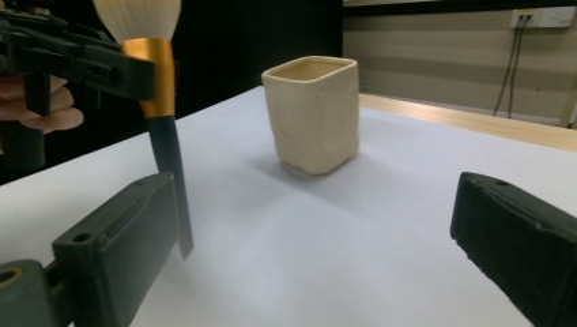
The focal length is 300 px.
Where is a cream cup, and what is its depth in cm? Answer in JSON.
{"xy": [313, 113], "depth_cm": 28.2}
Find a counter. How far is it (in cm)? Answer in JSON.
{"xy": [381, 259], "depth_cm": 22.2}
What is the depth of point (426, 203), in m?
0.27
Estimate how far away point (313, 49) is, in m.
1.23
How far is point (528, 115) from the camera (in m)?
1.20
